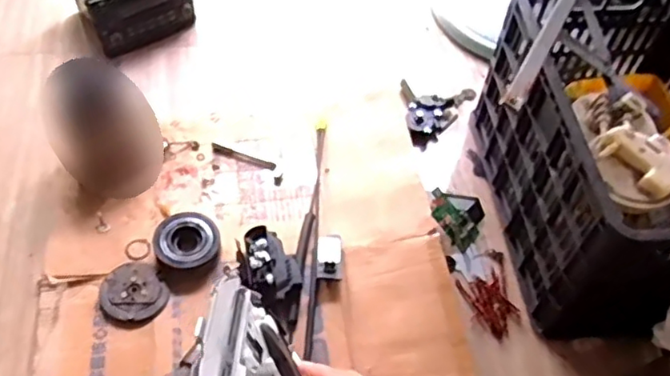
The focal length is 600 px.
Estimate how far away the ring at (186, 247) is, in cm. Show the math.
Edges: (151, 243), (221, 243)
Physical size ≈ 10.8 cm
Size in the image = 221 − 151 = 70 px
Depth = focal length × physical size ÷ size in the image = 600 × 10.8 ÷ 70 = 92.6 cm
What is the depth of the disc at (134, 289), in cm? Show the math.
Edges: (98, 292), (169, 293)
Physical size ≈ 10.7 cm
Size in the image = √((169 − 98)² + (293 − 292)²) = 71 px
Depth = focal length × physical size ÷ size in the image = 600 × 10.7 ÷ 71 = 90.4 cm
